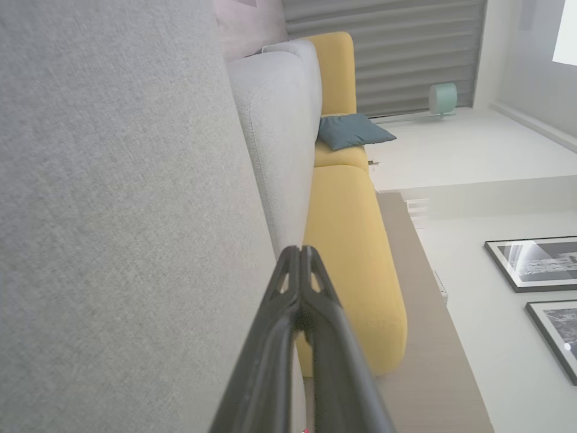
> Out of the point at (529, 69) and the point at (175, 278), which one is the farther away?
the point at (529, 69)
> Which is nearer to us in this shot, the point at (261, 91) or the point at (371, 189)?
the point at (261, 91)
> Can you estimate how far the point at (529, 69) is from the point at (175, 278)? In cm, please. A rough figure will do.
385 cm
